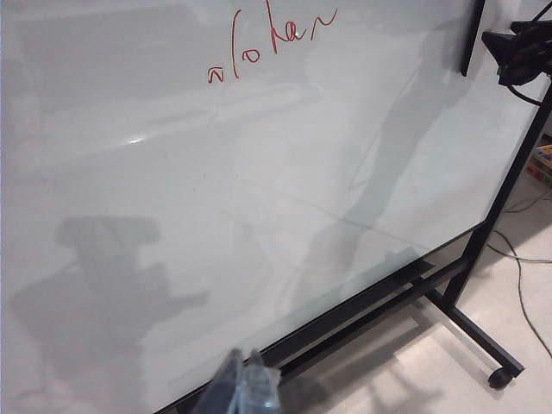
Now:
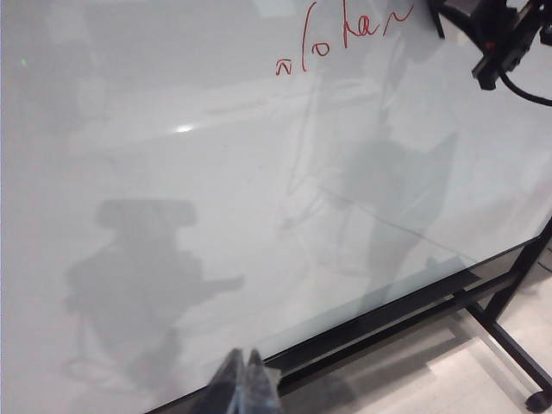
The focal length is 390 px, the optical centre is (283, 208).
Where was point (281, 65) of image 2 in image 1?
[213, 73]
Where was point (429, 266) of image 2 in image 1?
[387, 258]
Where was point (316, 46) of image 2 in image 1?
[246, 52]
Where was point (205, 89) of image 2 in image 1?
[136, 101]
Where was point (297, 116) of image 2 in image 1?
[235, 122]
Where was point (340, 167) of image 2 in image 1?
[285, 170]
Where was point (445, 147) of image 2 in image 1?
[385, 144]
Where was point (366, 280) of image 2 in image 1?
[324, 279]
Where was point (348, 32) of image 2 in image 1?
[276, 38]
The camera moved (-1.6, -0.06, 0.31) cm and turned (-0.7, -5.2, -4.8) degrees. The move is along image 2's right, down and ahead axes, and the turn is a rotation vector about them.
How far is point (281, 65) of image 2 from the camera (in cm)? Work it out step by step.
Match in image 1: (213, 73)
Lens distortion: small
Without the rotation = (213, 73) rotated by (0.7, 5.2, 4.8) degrees = (260, 65)
Disparity in x = 260 - 281 = -21 px
Pixels from centre = 260 - 283 = -23 px
Depth = (focal length * move right - pixels from centre * move ahead) / disparity = (390 * (-1.6) - (-23) * 0.31) / (-21) = (-624 - (-7.13)) / (-21) = -616.87 / (-21) = 29.4 cm
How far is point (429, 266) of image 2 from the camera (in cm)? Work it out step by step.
Match in image 1: (387, 258)
Lens distortion: small
Without the rotation = (387, 258) rotated by (0.7, 5.2, 4.8) degrees = (421, 265)
Disparity in x = 421 - 429 = -8 px, too small to triangulate
Depth: about 63.7 cm
